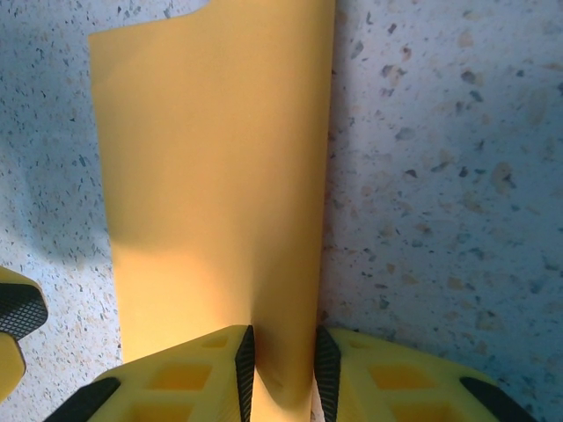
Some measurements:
> Work out how much the end effector should move sideways and vertically to point at the paper sheet at (x=212, y=97). In meters, please.
Left 0.021 metres, up 0.059 metres.
> If the gripper moves 0.07 metres in the direction it points, is it still short of the paper sheet at (x=212, y=97), or not? Answer yes or no.
No.
